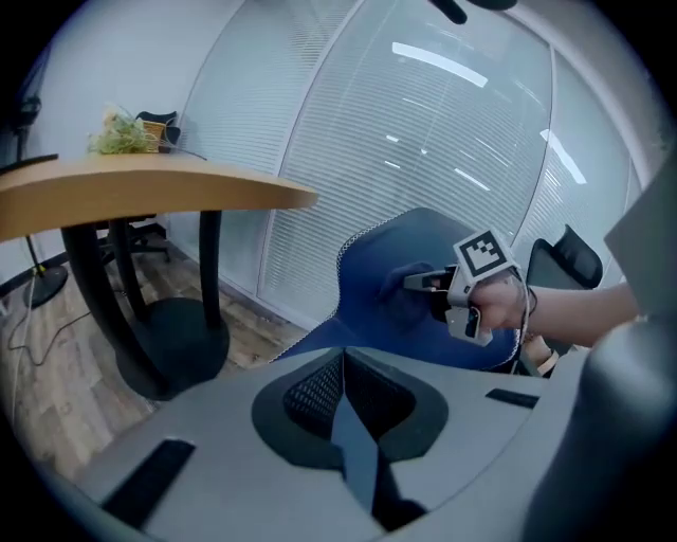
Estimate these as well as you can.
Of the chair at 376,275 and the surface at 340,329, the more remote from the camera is the surface at 340,329.
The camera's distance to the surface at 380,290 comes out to 36.0 cm.
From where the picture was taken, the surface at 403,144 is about 48.2 cm away.
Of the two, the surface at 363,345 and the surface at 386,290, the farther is the surface at 363,345.
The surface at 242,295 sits 91.2 cm from the camera.
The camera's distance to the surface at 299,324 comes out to 88.2 cm.
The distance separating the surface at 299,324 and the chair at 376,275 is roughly 67.6 cm.
